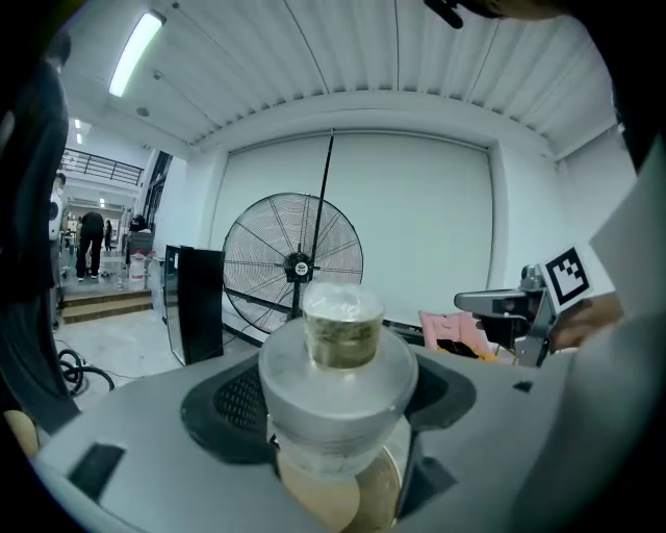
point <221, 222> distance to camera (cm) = 200
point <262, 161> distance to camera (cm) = 178
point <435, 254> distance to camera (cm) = 127
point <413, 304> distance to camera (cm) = 133
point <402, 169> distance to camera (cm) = 132
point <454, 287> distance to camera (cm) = 122
